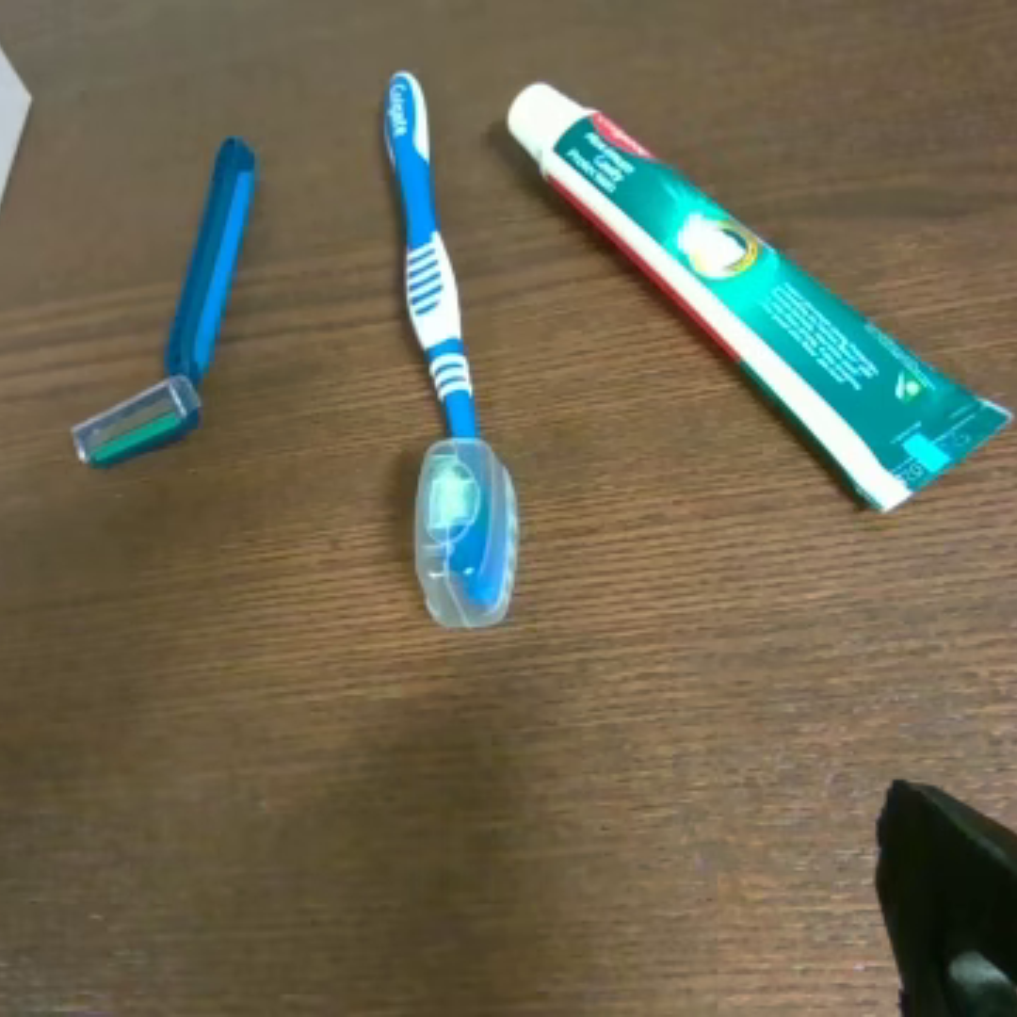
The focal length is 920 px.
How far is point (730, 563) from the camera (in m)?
0.193
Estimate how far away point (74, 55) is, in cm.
35.0
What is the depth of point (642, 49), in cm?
28.2
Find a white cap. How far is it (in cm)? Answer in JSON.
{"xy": [543, 114], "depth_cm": 24.3}
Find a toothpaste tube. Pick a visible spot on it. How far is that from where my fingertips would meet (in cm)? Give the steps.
Where the fingertips would meet: at (391, 841), depth ≈ 9.5 cm
Toothpaste tube: at (894, 422), depth ≈ 19.1 cm
Forward = object depth - fingertip depth = 19.1 - 9.5 = 9.6 cm
Right of the fingertips ≈ 10.5 cm
Down from the fingertips ≈ -5.2 cm
Straight-line distance = √(forward² + right² + down²) = √(9.6² + 10.5² + (-5.2)²) = 15.1 cm
